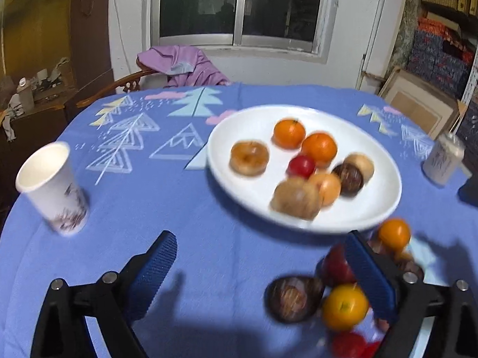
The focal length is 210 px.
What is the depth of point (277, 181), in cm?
25.4
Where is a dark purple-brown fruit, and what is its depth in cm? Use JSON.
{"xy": [350, 177], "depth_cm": 23.1}
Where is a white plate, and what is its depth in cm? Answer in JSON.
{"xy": [376, 202], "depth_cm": 23.3}
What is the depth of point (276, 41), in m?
1.212
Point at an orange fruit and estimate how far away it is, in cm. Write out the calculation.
Position in the image: (289, 133)
Endpoints: (284, 148), (293, 119)
Apparent span = √((293 − 284)² + (148 − 119)²) = 30 px
True span ≈ 4.3 cm
Distance from the camera = focal length × true span / apparent span = 210 × 4.3 / 30 = 30.1 cm
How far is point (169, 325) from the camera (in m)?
0.127
